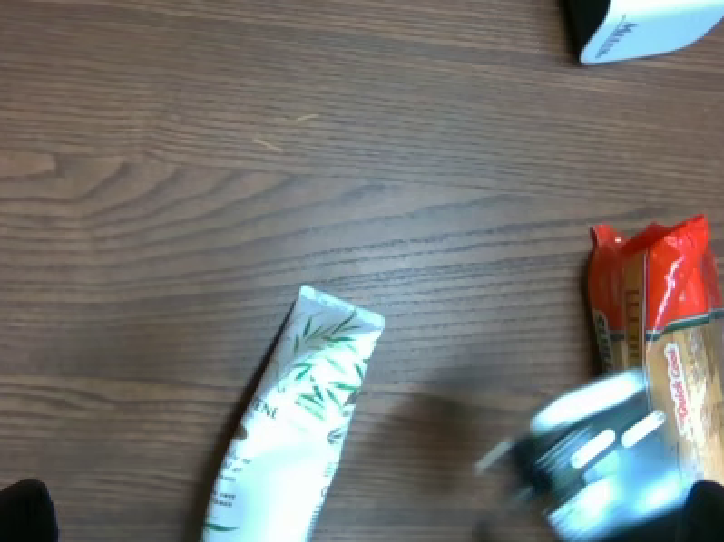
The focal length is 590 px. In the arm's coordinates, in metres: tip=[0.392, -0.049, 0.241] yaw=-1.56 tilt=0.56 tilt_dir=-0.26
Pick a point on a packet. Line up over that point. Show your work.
Packet: at (280, 461)
Spot straight below the gripper: (289, 405)
Offset right in the image: about -0.004 m
Offset up in the image: about -0.028 m
Image right, in the arm's axes = (cos(yaw), sin(yaw)) = (cos(-1.56), sin(-1.56)) = (0.011, -1.000)
Image up, in the arm's axes = (-sin(yaw), cos(yaw)) = (1.000, 0.011)
Move = offset right * image right + offset up * image up = -0.004 * (0.011, -1.000) + (-0.028) * (1.000, 0.011) = (-0.028, 0.004) m
New position = tip + move = (0.392, -0.049) + (-0.028, 0.004) = (0.364, -0.045) m
Distance to move = sqrt((-0.028)^2 + 0.004^2) = 0.028 m
Lined up to begin with (within 0.02 m)? 0.028 >= 0.02, so no
